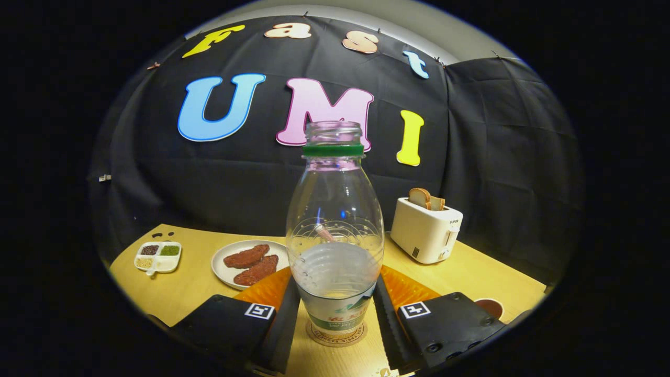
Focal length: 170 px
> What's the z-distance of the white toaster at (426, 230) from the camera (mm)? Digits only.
387
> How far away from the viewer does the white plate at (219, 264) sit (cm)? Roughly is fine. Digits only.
29
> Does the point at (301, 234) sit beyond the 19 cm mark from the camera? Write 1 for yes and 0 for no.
0
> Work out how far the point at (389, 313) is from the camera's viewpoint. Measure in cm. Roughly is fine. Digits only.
7
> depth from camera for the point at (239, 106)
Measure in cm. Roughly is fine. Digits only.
42
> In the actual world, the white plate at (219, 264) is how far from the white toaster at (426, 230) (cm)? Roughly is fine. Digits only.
51
